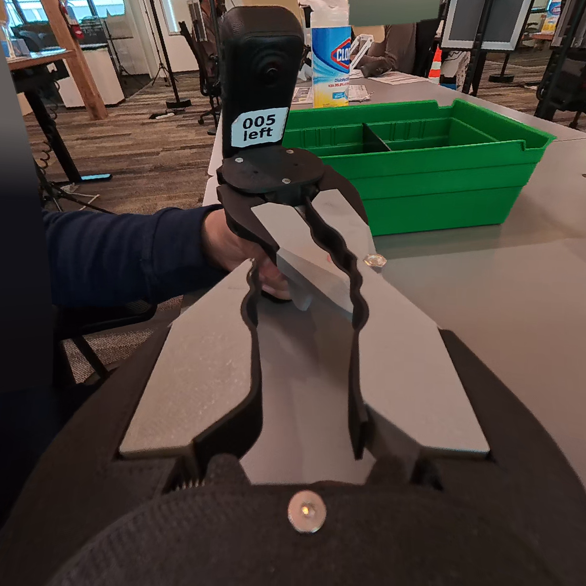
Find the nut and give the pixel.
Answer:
(373, 261)

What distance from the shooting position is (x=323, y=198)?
0.211 metres

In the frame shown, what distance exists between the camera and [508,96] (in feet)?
13.710

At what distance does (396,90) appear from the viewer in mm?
1070

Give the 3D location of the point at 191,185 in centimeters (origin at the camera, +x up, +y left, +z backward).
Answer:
(84.5, 79.1, -252.7)

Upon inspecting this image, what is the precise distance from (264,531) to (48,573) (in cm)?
3.1

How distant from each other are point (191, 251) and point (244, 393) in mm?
252

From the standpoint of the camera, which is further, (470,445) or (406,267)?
(406,267)

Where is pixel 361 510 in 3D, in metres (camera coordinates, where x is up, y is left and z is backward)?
(-0.034, -0.011, -0.050)

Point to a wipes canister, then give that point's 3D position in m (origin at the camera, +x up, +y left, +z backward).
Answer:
(330, 68), at (0.468, -0.079, -0.659)

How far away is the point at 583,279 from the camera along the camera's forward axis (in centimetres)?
29.9

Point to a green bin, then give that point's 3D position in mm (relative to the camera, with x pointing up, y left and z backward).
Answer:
(419, 191), at (109, -136, -338)

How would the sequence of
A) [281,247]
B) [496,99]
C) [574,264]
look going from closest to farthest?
[281,247] → [574,264] → [496,99]

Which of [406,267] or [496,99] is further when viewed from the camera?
[496,99]

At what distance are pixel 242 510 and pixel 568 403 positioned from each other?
9.93 inches

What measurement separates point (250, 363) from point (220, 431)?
0.063 feet

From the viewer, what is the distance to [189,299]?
32.4 centimetres

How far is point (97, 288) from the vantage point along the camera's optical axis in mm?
342

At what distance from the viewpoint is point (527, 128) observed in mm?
339

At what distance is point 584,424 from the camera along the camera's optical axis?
19.7 cm
